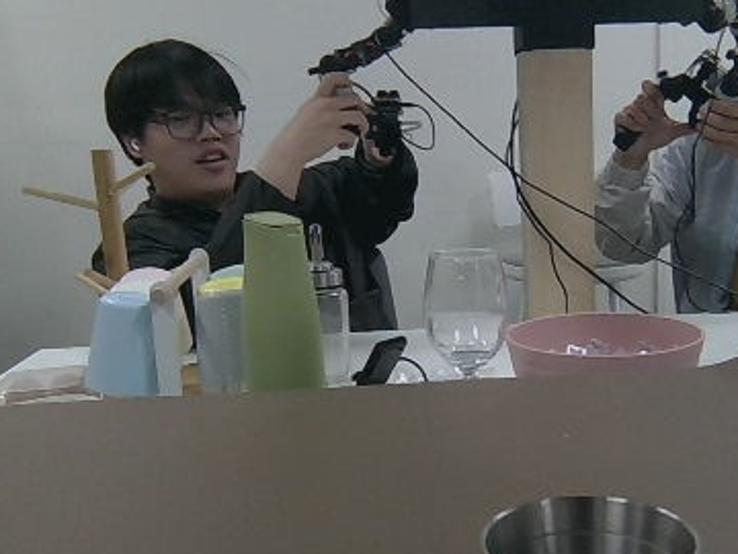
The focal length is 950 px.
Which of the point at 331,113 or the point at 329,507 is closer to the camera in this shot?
the point at 329,507

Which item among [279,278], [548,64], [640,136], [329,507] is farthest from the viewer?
[640,136]

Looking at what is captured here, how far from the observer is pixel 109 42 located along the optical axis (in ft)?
8.376

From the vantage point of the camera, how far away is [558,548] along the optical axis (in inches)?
8.58

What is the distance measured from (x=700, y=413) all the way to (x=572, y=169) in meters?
0.731

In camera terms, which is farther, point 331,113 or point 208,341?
point 331,113

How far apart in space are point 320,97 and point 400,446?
2.805 ft

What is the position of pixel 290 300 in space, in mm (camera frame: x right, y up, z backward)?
(-66, -20, -813)

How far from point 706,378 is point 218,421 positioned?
14.79 inches

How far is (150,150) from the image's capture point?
1531 millimetres

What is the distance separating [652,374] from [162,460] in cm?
38.1

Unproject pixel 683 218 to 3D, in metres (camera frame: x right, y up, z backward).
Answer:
(0.590, 0.112, -1.758)

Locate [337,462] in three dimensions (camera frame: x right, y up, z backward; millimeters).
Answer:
(-20, -116, -595)

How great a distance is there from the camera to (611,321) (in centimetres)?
102.0

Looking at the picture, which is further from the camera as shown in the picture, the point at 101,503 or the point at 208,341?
the point at 208,341

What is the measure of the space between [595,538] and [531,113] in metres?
1.158

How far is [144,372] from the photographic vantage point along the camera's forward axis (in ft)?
2.868

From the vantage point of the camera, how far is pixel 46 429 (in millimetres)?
702

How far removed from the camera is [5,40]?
8.350 ft

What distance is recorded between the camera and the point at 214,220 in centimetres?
158.4

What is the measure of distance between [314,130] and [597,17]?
1.367ft

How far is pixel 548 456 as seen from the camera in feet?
1.907

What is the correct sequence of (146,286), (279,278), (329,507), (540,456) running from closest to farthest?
(329,507) < (540,456) < (279,278) < (146,286)
